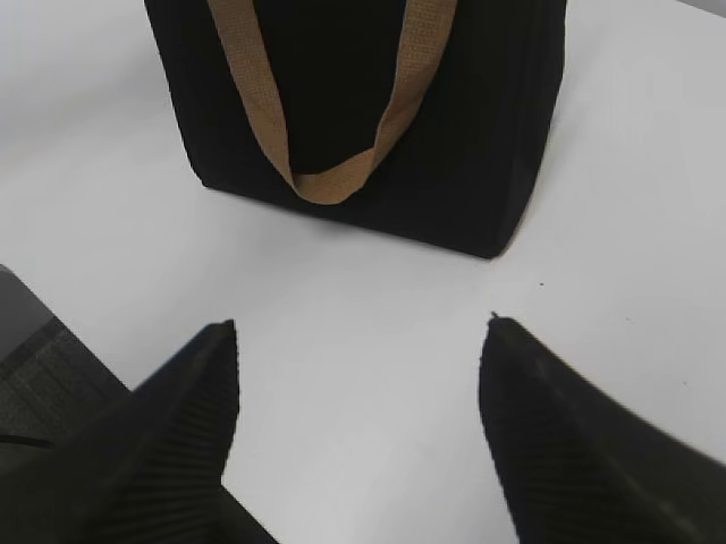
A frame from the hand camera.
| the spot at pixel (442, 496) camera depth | 0.31 meters |
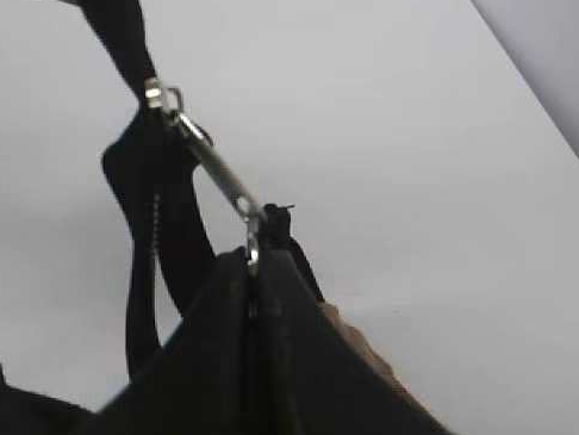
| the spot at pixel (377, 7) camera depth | 0.51 meters |
